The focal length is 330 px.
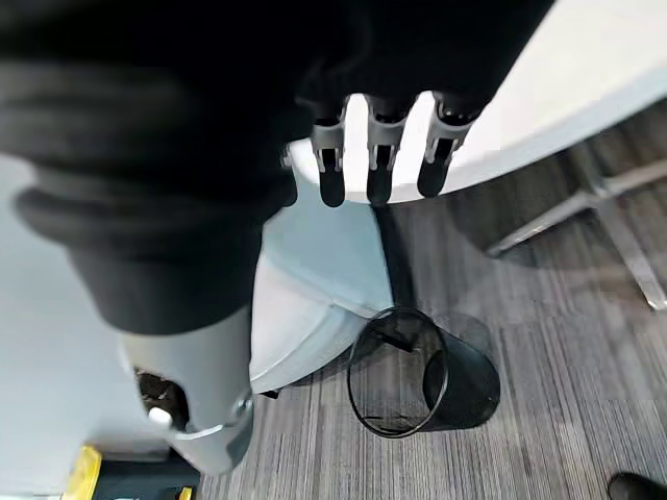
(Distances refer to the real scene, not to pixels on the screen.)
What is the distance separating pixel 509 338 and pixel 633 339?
0.202m

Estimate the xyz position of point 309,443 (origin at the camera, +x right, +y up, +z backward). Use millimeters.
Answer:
(-29, -554, -1013)

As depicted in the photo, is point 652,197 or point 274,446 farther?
point 274,446

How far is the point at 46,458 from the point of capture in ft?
4.340

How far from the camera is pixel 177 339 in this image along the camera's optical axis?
0.234ft

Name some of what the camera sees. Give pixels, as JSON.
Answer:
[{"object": "small black mesh bin", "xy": [417, 374]}]

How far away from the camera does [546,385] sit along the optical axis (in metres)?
0.624

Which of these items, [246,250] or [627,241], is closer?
[246,250]

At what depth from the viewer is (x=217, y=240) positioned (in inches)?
2.47

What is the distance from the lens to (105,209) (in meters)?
0.054

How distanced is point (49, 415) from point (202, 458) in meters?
1.784

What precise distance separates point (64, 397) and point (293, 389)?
1.072 metres

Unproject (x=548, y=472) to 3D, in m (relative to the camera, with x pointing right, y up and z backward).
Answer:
(0.407, -0.366, -0.570)

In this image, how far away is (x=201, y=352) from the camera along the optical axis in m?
0.075

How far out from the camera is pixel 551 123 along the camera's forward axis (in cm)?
19.5

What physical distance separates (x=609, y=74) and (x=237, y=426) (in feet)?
0.845

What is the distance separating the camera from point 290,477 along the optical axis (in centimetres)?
101.4

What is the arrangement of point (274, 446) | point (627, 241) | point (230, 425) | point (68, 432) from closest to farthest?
point (230, 425), point (627, 241), point (274, 446), point (68, 432)
